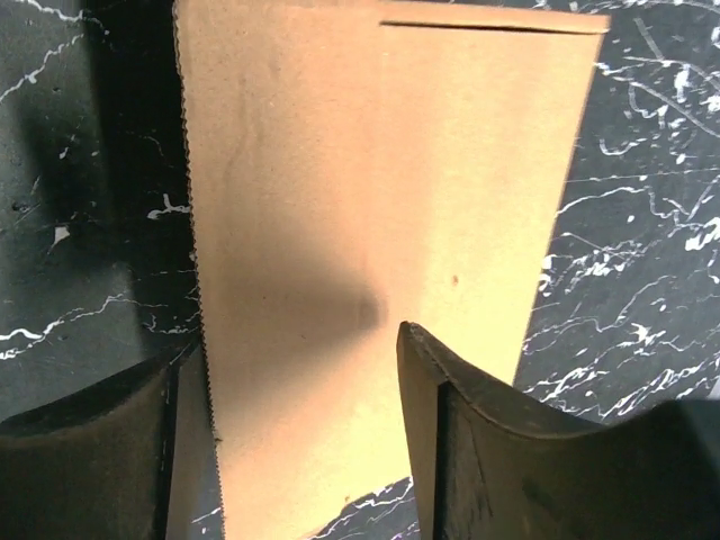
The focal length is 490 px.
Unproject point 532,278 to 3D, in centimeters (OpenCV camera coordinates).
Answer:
(6.8, 0.3, 19.5)

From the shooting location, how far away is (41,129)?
135 millimetres

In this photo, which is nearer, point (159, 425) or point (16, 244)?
point (159, 425)

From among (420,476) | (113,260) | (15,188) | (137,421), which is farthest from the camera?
(113,260)

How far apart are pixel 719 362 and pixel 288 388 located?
56.5 cm

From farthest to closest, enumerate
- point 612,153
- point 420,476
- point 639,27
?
1. point 612,153
2. point 639,27
3. point 420,476

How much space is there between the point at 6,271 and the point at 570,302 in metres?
0.306

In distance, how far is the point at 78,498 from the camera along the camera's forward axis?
2.35 inches

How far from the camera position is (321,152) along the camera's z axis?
0.120 meters

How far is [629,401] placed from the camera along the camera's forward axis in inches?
17.78

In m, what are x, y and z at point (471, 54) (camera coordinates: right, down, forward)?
(0.030, -0.058, 0.134)

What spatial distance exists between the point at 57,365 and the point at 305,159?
120 mm

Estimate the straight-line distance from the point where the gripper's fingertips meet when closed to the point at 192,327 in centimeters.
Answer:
6.3

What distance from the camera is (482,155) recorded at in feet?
0.499

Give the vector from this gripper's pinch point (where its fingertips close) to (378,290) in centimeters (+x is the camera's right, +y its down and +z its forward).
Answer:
(2.1, -1.3, 0.3)

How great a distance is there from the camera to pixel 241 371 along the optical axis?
135 millimetres

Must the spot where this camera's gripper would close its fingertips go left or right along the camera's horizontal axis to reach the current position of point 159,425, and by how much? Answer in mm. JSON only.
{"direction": "left", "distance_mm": 22}

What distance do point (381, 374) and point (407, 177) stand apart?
69 millimetres

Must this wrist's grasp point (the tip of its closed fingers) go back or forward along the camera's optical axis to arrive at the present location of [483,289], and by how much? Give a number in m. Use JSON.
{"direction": "forward", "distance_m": 0.033}

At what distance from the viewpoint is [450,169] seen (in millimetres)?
147

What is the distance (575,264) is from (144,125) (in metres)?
0.259

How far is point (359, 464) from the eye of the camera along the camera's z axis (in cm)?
18.5

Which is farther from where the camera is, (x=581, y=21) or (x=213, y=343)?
(x=581, y=21)

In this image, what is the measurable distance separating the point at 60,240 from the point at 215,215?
72 mm

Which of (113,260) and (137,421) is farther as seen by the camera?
(113,260)

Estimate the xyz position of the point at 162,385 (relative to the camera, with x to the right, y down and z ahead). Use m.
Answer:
(-0.038, 0.022, 0.092)

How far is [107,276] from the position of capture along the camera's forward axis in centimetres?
16.1
